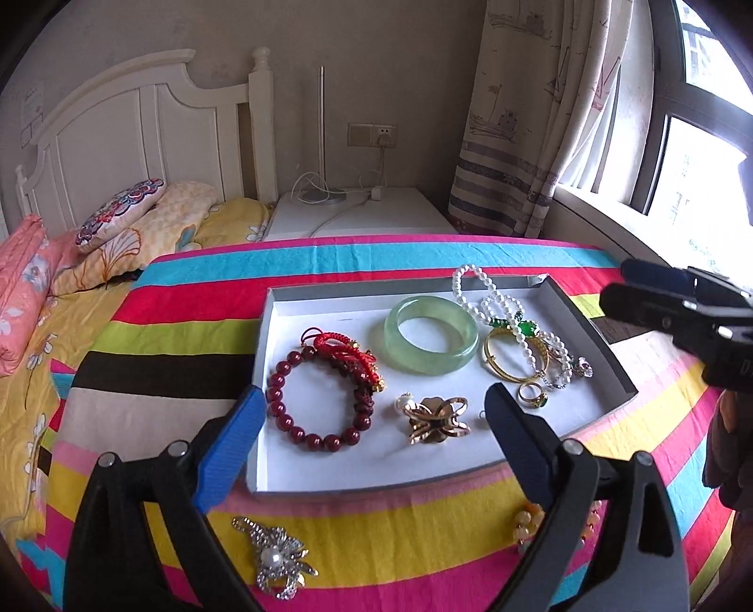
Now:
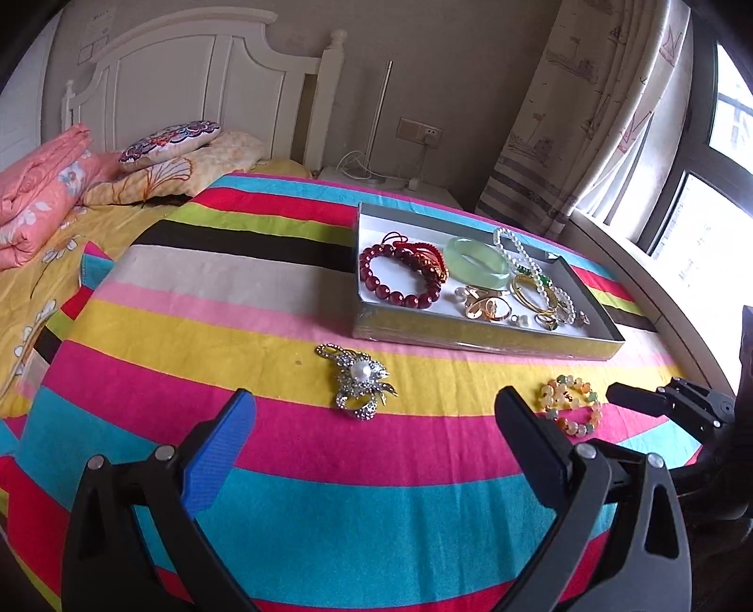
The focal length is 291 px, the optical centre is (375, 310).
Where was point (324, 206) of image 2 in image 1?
[245, 289]
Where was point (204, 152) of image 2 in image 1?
[151, 216]
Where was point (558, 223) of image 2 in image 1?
[541, 207]
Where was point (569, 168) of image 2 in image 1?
[541, 140]
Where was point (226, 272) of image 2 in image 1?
[144, 424]
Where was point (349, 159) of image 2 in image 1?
[303, 183]
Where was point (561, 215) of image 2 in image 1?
[543, 197]
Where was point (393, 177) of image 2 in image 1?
[354, 190]
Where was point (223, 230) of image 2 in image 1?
[141, 357]
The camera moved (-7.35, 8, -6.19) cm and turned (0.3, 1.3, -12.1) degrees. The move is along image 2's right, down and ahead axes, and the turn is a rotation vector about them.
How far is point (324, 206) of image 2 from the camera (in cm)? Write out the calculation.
In image 1: (245, 289)
Lens distortion: too large to triangulate
Depth: about 34.7 cm
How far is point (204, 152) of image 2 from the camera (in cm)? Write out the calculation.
In image 1: (151, 216)
Lens distortion: too large to triangulate
Depth: about 67.0 cm
